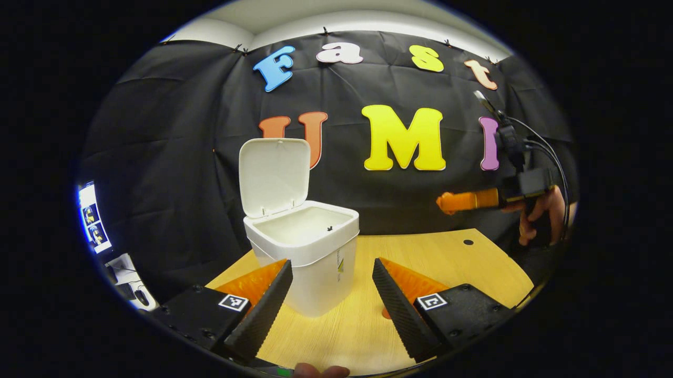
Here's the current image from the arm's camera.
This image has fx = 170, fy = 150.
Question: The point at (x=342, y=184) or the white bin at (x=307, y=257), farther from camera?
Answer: The point at (x=342, y=184) is further.

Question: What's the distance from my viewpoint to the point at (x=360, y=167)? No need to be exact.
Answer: 25 in, roughly.

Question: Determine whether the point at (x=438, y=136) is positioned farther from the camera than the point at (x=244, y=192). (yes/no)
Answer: yes

